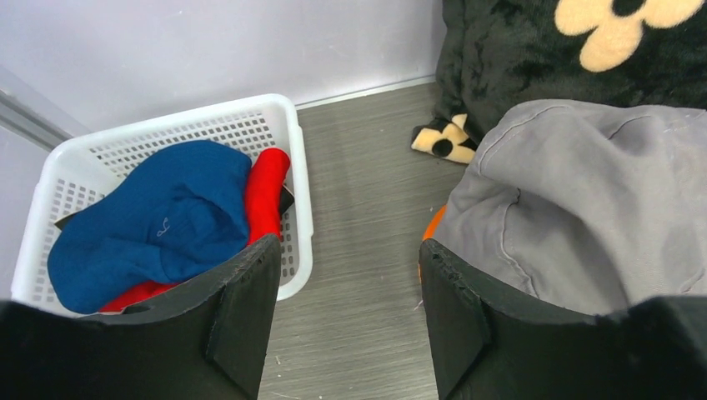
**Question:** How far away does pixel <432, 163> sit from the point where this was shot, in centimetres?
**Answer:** Approximately 51.3 centimetres.

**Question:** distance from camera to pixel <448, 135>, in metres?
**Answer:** Approximately 0.494 metres.

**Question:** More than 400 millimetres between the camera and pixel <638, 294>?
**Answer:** No.

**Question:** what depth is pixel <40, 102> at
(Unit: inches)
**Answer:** Approximately 20.3 inches.

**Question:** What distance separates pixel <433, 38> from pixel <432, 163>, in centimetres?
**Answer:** Approximately 18.7 centimetres.

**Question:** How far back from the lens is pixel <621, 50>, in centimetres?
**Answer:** Approximately 32.2 centimetres.

